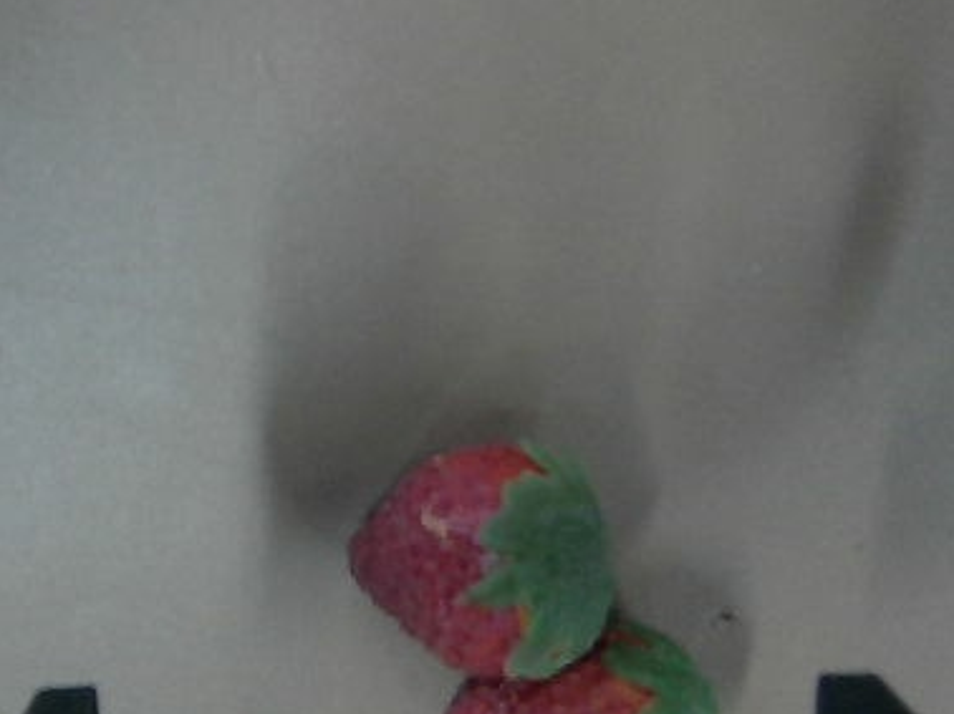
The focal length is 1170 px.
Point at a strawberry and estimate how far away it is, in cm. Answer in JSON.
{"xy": [485, 553], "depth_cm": 14.8}
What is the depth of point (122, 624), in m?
0.182
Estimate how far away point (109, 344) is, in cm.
17.0
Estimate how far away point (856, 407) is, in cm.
17.0
